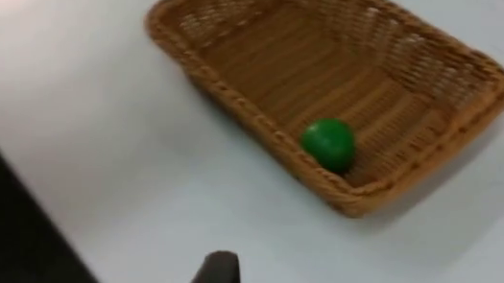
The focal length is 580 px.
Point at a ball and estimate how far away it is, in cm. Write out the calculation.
Location: (327, 143)
Endpoints: (311, 123), (353, 162)
Apparent span = √((353 − 311)² + (162 − 123)²) = 57 px
Real span ≈ 4.3 cm
Distance = focal length × real span / apparent span = 580 × 4.3 / 57 = 43.8 cm
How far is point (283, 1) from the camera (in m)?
0.614
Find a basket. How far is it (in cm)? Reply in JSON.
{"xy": [156, 23], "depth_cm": 52.4}
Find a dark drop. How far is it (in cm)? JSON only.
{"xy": [15, 271], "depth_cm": 123.3}
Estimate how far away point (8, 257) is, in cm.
125.6
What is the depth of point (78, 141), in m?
0.512
